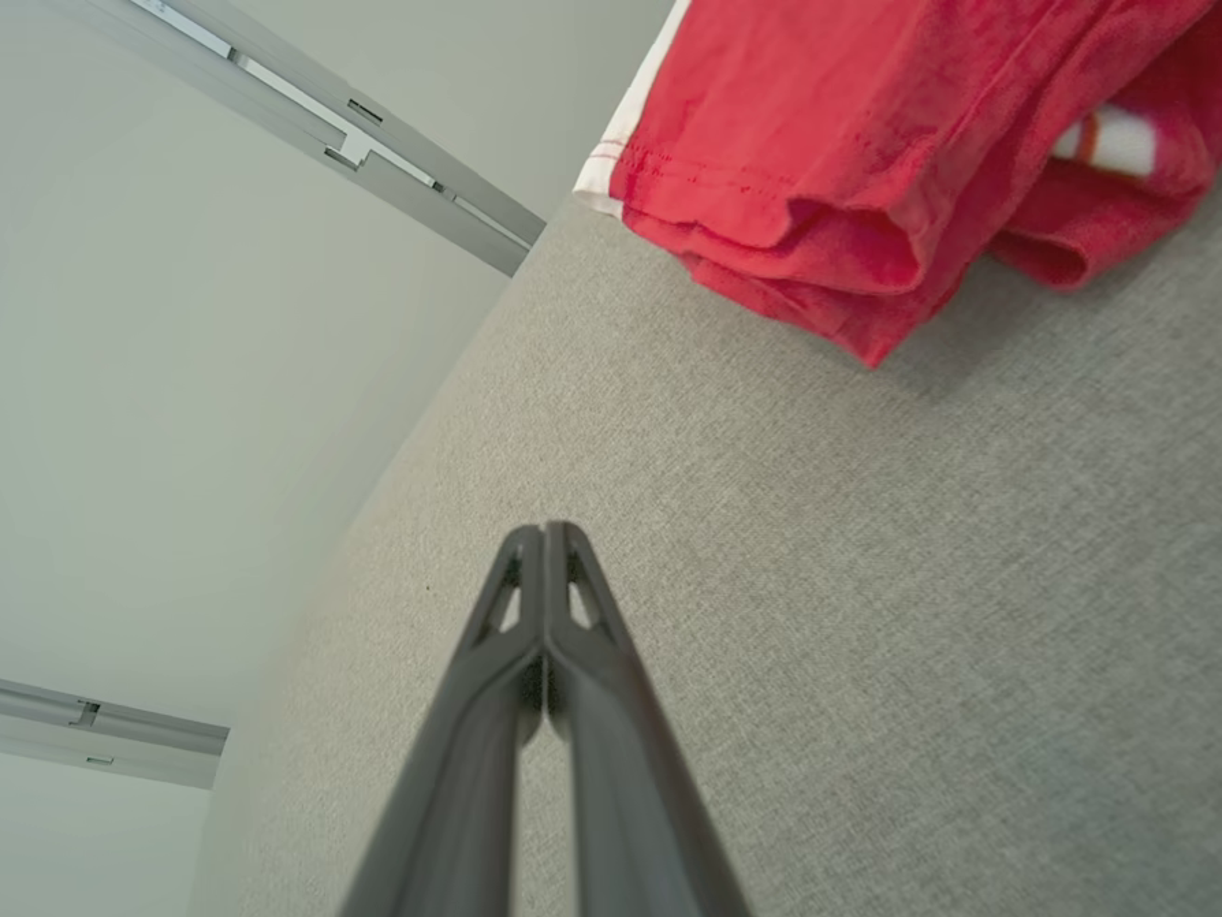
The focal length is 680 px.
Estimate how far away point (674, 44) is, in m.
0.21
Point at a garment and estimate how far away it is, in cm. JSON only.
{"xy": [841, 131], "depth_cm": 12.8}
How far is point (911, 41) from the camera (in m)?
0.13
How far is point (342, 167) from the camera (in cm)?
69.8
